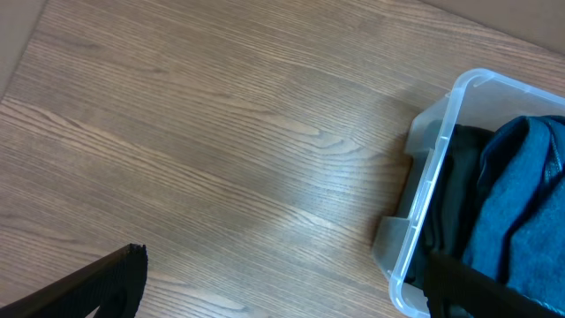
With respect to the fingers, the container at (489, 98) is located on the right.
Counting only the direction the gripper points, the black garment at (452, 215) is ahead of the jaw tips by 0.19 metres.
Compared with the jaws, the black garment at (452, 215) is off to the right.
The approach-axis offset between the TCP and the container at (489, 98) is 0.27 metres.
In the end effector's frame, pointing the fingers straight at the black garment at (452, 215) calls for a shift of 0.19 metres right and 0.12 metres down.
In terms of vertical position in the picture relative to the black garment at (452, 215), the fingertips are further down.
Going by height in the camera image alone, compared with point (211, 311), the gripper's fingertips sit higher.
